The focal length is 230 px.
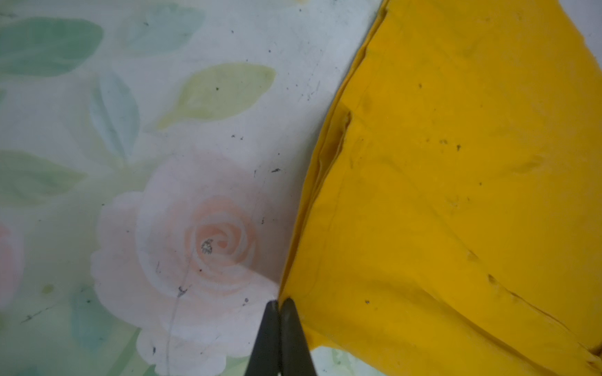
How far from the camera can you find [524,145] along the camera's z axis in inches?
8.19

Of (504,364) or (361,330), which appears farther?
(504,364)

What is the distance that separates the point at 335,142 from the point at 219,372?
0.460 ft

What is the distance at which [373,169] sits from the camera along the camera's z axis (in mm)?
152

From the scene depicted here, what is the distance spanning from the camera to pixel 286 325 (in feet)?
0.26

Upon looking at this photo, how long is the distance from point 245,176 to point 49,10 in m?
0.10

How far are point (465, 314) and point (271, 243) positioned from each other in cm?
16.2

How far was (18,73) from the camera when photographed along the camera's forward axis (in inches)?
3.31

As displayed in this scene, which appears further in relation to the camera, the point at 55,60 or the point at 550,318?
the point at 550,318

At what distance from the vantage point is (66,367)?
0.10 metres

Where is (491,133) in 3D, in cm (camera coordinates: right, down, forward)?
(14.6, -3.9, 19.2)

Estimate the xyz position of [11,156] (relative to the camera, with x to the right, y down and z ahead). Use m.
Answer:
(-0.120, -0.012, 0.085)

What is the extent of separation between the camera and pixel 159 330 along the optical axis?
0.11m

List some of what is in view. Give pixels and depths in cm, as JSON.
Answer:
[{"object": "yellow cloth", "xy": [460, 163], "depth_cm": 18.1}]

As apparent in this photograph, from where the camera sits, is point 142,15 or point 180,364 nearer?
point 142,15

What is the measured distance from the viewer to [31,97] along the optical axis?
86mm

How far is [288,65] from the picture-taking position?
5.11 inches

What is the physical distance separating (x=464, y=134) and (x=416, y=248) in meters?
0.09
